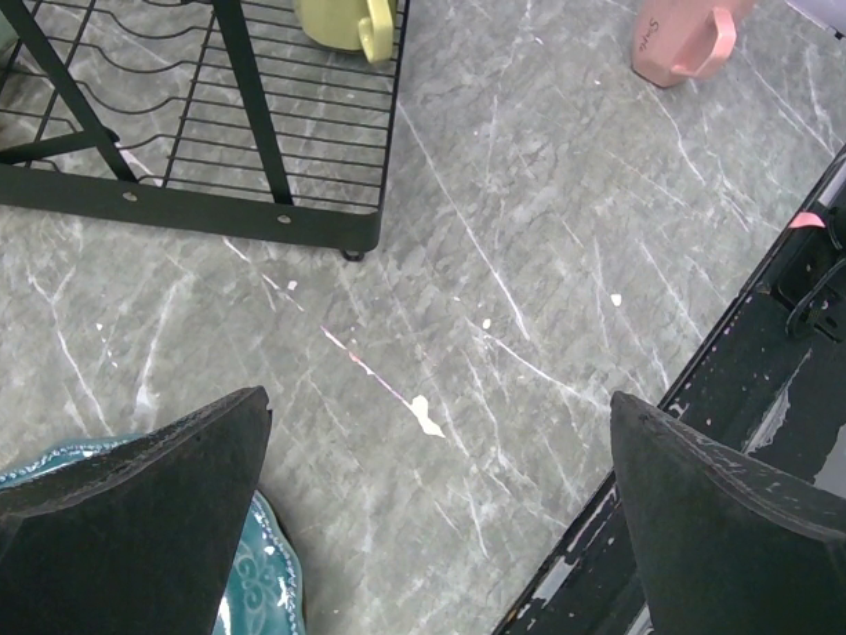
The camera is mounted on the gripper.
To push the pink handle away from the pale yellow mug, should I put my hand on the left or right side of the pink handle, as seen from the camera?
left
Swiping the pale yellow mug away from the gripper: right or left, from the camera's view?
left
If the robot kept only the right half of the image, would the pink handle still be visible?
yes
